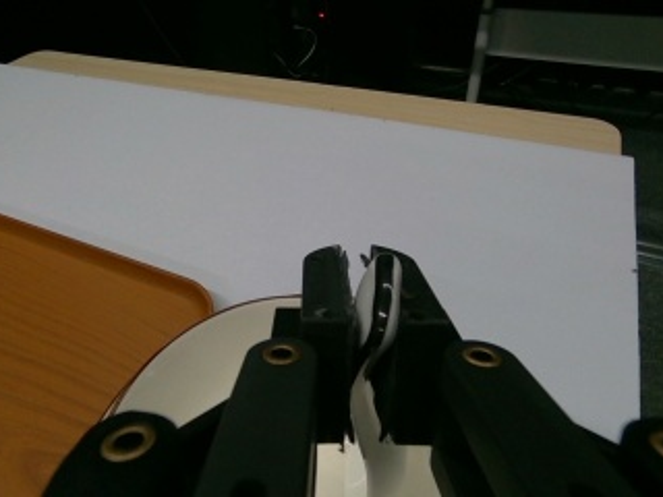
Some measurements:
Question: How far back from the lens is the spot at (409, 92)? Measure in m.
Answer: 1.668m.

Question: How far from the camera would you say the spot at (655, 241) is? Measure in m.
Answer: 1.299m.

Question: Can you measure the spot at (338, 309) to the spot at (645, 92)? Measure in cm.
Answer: 231.5cm.

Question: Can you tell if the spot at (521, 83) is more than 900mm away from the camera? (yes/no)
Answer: Yes.

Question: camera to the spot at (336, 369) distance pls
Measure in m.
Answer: 0.077m.

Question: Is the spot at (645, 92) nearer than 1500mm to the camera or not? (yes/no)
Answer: No.

